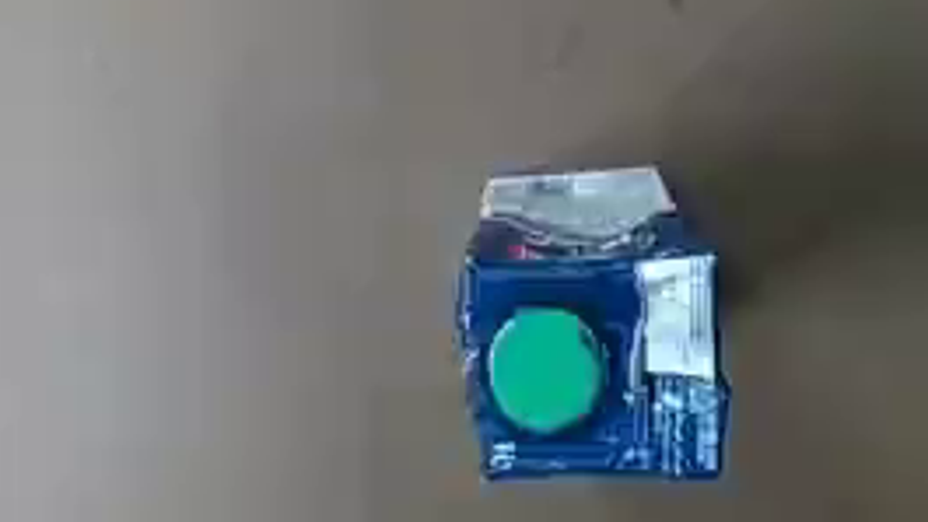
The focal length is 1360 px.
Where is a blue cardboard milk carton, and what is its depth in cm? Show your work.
Position in the image: (583, 303)
Endpoints: (460, 324), (716, 324)
Size in the image = 716 - 460 = 256 px
Real size ≈ 7.3 cm
Depth = focal length * real size / size in the image = 1360 * 7.3 / 256 = 38.8 cm
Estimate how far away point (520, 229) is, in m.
0.47
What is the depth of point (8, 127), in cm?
57.4
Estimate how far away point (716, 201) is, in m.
0.57
